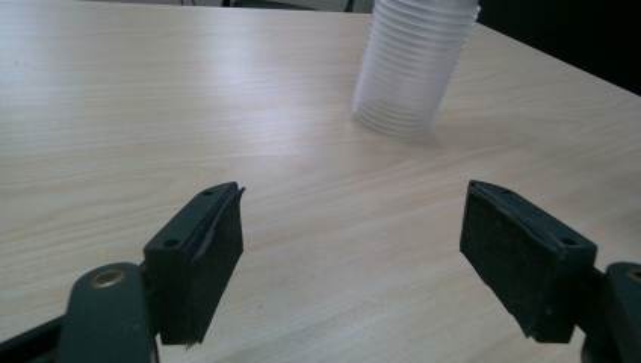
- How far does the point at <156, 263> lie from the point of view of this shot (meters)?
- Roughly 0.07 meters.
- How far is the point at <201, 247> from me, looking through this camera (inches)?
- It's about 3 inches away.
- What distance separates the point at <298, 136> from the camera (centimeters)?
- The depth is 25 centimeters.
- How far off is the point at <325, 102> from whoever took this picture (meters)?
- Depth: 0.29 meters.
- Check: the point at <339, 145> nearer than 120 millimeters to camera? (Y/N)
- N
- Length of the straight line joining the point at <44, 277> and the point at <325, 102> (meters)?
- 0.23 meters or so.
